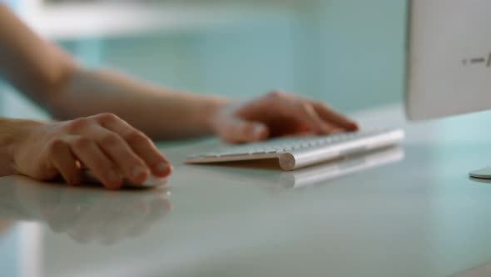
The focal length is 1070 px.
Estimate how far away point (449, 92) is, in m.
1.189
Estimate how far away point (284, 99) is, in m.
1.494
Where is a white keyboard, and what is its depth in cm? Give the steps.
Position in the image: (303, 148)
Edge pixels: (186, 161), (403, 138)
Span in the image = sqrt((403 - 186)**2 + (161 - 138)**2) = 218 px
True span ~ 26.0 cm
Distance from the camera = focal length * true span / span in the image = 1070 * 26.0 / 218 = 127.6 cm
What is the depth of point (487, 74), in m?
1.175
